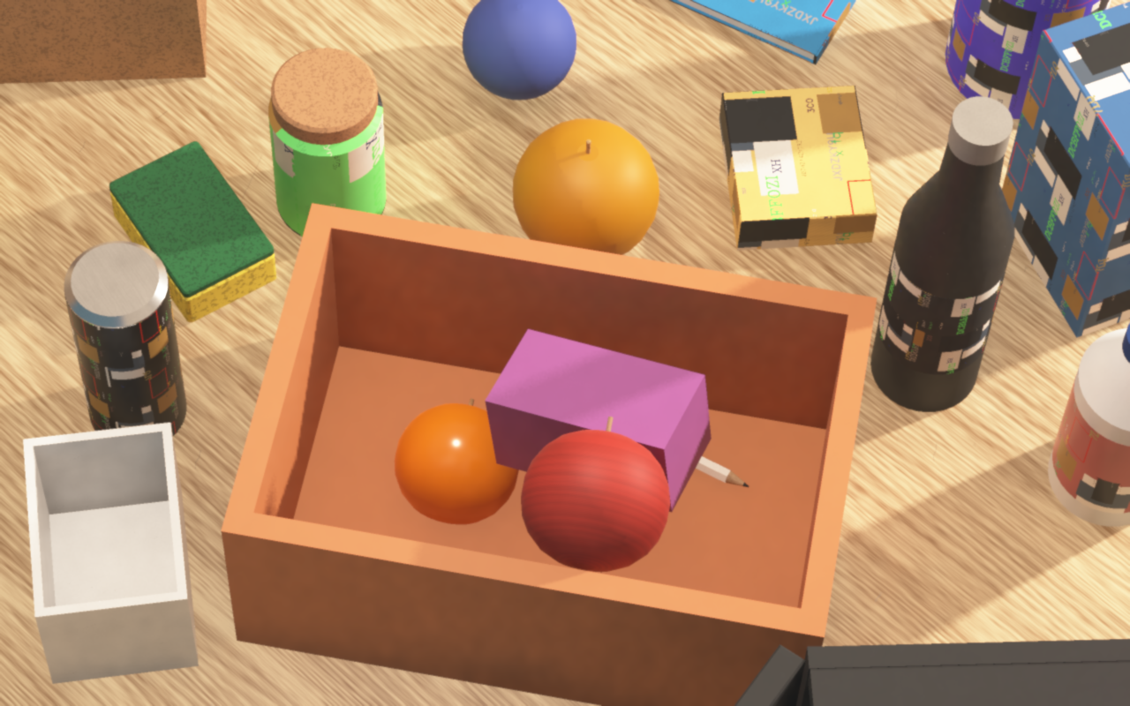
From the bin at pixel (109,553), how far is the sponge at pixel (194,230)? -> 0.19 m
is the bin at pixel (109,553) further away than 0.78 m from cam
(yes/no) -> yes
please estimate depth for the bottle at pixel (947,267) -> 1.59 m
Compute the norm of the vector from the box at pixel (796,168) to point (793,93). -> 0.05 m
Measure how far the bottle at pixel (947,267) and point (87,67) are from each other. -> 0.53 m
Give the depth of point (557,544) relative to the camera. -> 1.51 m
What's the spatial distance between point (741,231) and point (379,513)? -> 0.27 m
